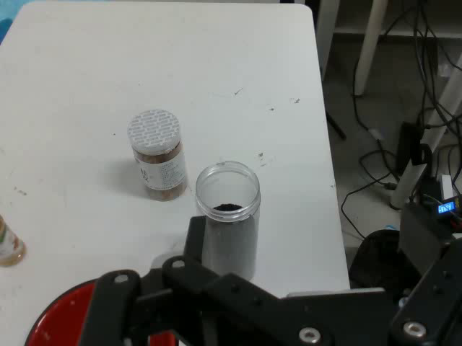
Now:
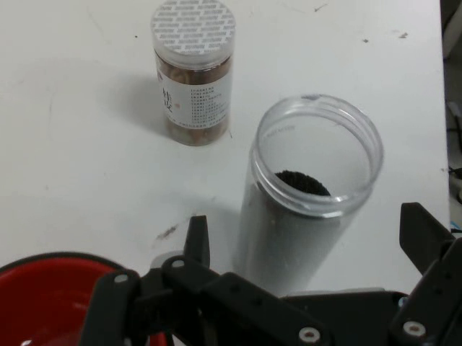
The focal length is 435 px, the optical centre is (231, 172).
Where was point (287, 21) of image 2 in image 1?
[217, 104]
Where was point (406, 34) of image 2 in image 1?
[299, 99]
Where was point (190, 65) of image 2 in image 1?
[156, 152]
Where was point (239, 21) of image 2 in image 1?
[183, 110]
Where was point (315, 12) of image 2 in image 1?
[235, 95]
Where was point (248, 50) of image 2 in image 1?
[193, 130]
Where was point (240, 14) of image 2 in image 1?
[184, 105]
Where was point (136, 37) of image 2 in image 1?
[114, 134]
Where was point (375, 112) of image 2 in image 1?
[284, 156]
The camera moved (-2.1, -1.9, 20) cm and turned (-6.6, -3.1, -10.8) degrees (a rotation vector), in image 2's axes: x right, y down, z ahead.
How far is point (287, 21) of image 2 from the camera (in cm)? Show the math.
In image 1: (217, 104)
Lens distortion: small
With the camera's turn undone = (217, 104) rotated by (6.6, 3.1, 10.8) degrees = (258, 52)
Disparity in y = 52 - 21 = 31 px
Pixels from centre = 52 - 172 = -120 px
Depth = (focal length * move down - pixels from centre * move ahead) / disparity = (435 * (-1.9) - (-120) * 20) / 31 = (-826.5 - (-2400)) / 31 = 1573.5 / 31 = 50.8 cm
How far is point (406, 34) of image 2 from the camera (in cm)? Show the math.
In image 1: (299, 99)
Lens distortion: small
With the camera's turn undone = (299, 99) rotated by (6.6, 3.1, 10.8) degrees = (343, 62)
Disparity in x = 343 - 406 = -63 px
Pixels from centre = 343 - 231 = 112 px
Depth = (focal length * move right - pixels from centre * move ahead) / disparity = (435 * (-2.1) - 112 * 20) / (-63) = (-913.5 - 2240) / (-63) = -3153.5 / (-63) = 50.1 cm
